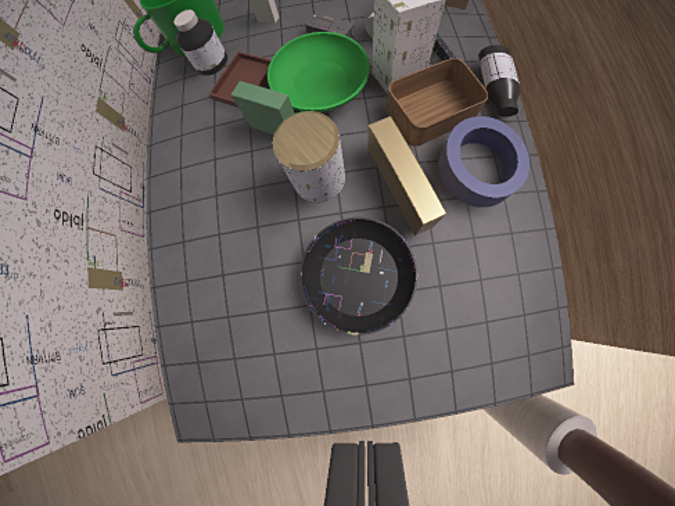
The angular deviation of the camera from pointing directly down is 9 deg.
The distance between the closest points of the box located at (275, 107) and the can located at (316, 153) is 34 millimetres.
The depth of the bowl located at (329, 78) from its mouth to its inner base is 34 millimetres.
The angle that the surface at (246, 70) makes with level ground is 0 deg.
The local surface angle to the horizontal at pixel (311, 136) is 0 deg.
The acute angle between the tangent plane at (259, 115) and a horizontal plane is 90 deg.
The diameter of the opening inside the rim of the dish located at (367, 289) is 131 millimetres.
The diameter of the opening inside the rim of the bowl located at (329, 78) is 130 millimetres.
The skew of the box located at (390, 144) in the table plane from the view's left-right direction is 64 deg.
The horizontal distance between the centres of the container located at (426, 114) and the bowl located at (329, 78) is 161 millimetres.
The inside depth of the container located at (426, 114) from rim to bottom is 53 millimetres.
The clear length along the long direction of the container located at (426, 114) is 112 millimetres.
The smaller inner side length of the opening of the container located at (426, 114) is 73 millimetres.
